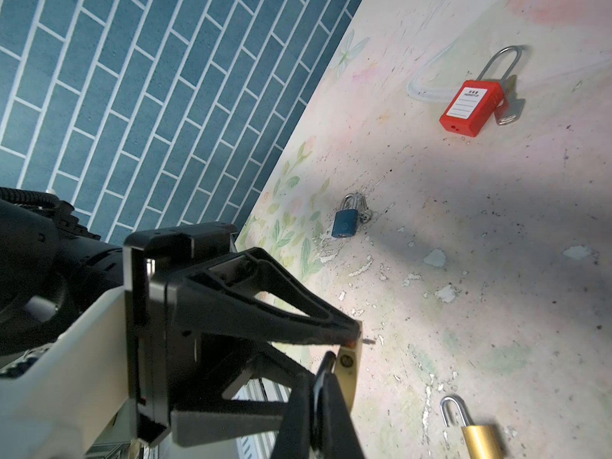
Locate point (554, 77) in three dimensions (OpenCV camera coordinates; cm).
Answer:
(22.3, -12.8, 23.1)

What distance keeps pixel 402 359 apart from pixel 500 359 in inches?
3.26

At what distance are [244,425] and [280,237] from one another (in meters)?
0.40

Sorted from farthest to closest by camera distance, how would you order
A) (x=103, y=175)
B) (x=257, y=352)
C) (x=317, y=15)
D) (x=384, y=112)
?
(x=317, y=15), (x=103, y=175), (x=384, y=112), (x=257, y=352)

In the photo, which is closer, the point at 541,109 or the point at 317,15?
the point at 541,109

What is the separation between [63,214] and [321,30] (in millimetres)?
660

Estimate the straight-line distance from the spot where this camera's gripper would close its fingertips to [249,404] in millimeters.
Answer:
44

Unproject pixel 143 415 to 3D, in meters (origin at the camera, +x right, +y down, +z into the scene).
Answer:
(-0.080, 0.086, 0.126)

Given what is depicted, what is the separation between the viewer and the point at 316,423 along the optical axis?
0.07m

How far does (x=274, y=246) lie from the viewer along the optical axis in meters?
0.52

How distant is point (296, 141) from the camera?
1.988ft

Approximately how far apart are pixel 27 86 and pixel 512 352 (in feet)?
2.56

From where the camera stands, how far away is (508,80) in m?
0.26

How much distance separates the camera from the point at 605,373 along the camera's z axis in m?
0.15

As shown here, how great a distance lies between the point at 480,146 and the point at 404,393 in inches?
9.41

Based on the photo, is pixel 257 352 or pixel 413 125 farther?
pixel 413 125

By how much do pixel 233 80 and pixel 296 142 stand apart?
0.639 ft

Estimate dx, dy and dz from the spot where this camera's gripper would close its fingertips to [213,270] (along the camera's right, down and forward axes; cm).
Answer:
(-4.5, -3.6, 2.9)

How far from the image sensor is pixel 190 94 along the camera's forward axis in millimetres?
584

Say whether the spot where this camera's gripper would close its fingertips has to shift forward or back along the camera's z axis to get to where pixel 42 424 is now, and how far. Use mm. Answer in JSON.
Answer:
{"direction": "back", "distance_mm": 25}

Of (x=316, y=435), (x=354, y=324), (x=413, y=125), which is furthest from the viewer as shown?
(x=413, y=125)

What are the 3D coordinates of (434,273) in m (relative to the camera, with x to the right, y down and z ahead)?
(0.128, 0.042, 0.252)

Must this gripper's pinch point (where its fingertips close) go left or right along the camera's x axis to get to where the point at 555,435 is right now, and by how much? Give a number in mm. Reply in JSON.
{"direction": "right", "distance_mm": 158}

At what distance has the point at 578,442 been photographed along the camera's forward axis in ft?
0.48

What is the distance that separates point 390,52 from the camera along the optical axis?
43.8cm

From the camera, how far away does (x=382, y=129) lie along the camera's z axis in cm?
38.6

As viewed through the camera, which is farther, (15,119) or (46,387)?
(15,119)
